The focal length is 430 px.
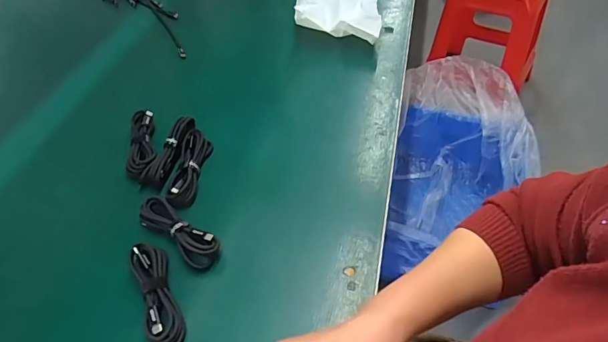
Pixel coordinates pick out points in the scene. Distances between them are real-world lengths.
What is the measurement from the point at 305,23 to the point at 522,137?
35.52 inches

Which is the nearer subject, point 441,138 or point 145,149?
point 145,149

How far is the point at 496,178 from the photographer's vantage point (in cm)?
146.8

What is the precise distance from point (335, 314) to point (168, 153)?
28.2cm

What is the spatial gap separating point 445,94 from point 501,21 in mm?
742

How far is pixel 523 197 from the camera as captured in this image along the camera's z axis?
0.393 m

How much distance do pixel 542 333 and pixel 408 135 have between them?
131.3 cm

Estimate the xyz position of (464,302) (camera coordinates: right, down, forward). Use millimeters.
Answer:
(130, 107, 351)

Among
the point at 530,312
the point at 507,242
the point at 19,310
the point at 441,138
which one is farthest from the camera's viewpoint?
the point at 441,138

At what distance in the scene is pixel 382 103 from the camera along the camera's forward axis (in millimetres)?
624

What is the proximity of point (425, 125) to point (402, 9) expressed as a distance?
27.46 inches

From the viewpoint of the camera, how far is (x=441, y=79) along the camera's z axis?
1526 millimetres

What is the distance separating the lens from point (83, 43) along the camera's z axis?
0.813 meters

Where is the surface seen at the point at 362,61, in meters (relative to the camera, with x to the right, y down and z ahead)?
(0.095, -0.180, 0.704)

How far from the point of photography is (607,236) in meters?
0.218

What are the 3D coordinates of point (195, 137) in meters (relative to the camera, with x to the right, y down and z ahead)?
(-0.139, -0.042, 0.553)

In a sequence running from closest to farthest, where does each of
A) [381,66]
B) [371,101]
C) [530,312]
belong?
[530,312]
[371,101]
[381,66]

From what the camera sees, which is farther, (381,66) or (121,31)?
(121,31)

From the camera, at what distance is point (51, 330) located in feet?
1.544

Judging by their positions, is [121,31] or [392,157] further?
[121,31]

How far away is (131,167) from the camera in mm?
530

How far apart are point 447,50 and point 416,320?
216.4 cm

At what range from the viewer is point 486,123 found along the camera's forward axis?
1.421 m
